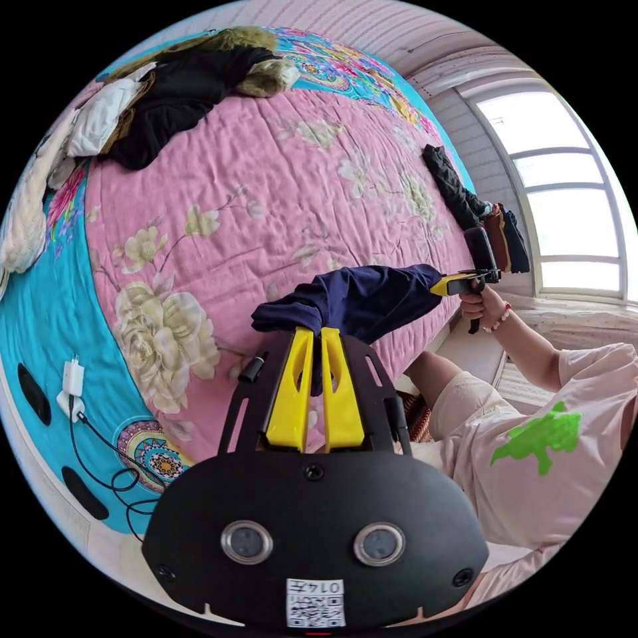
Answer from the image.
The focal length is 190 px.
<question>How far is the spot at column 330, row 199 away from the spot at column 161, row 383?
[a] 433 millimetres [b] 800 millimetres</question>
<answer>[a]</answer>
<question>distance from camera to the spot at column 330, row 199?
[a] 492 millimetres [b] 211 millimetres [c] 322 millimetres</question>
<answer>[c]</answer>
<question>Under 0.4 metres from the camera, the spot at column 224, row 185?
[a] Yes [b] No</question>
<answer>[a]</answer>
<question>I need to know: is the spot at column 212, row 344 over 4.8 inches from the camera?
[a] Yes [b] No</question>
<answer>[a]</answer>
